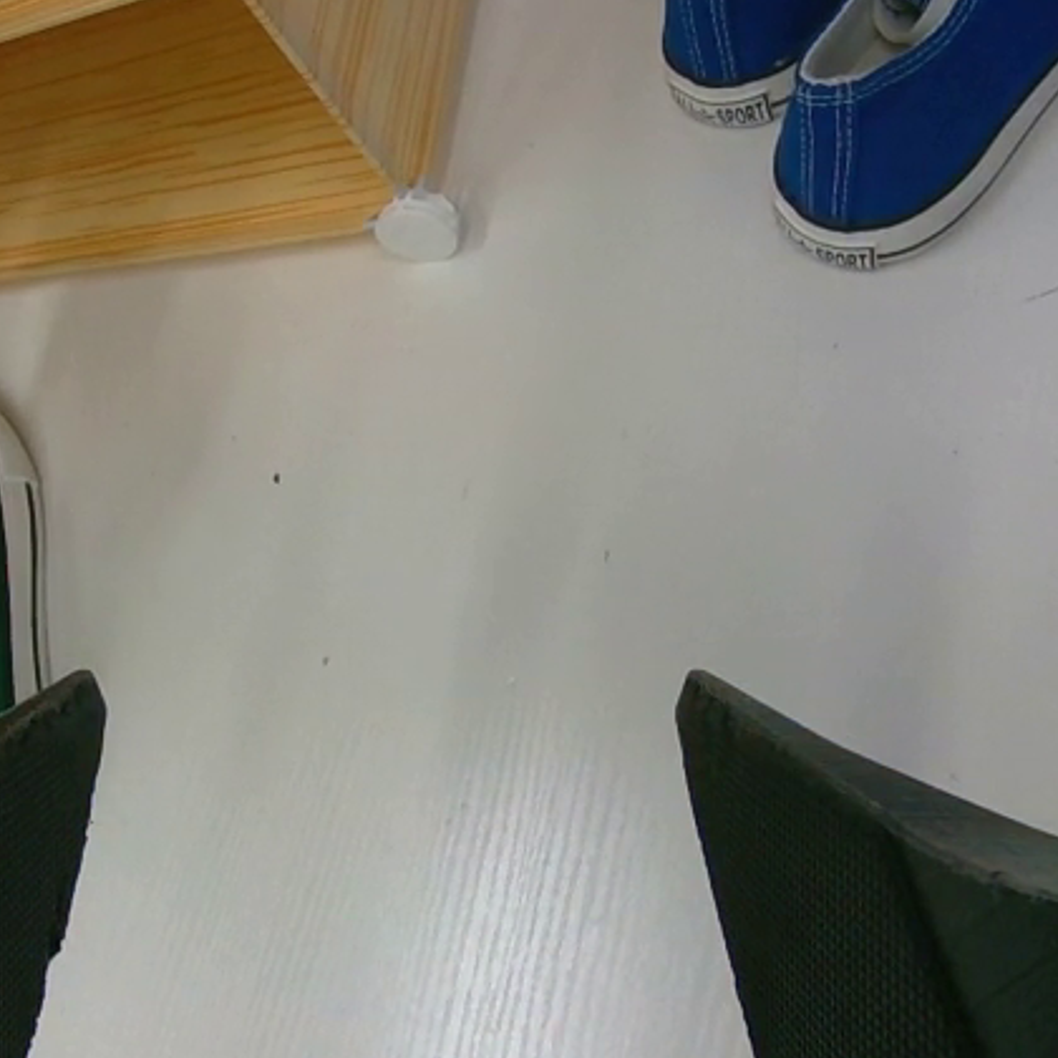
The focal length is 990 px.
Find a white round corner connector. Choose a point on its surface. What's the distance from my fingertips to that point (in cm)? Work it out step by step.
Where the fingertips would meet: pixel (386, 697), depth ≈ 14.9 cm
White round corner connector: pixel (416, 227), depth ≈ 41.7 cm
Ahead = object depth - fingertip depth = 41.7 - 14.9 = 26.8 cm
Right of the fingertips ≈ 1.0 cm
Down from the fingertips ≈ -16.1 cm
Straight-line distance = √(ahead² + right² + down²) = √(26.8² + 1.0² + (-16.1)²) = 31.3 cm
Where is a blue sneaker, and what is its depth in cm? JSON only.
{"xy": [933, 76], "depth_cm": 29.6}
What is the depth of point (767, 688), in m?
0.32
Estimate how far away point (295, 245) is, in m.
0.47
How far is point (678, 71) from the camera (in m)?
0.37
